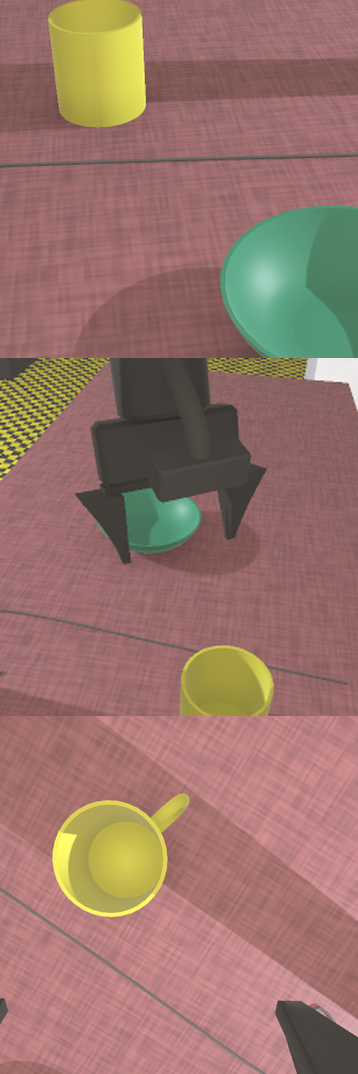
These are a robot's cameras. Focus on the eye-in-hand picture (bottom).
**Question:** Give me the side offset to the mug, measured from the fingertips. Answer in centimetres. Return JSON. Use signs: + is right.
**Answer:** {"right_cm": -4.1}

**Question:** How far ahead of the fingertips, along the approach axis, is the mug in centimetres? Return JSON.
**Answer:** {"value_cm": 22.0}

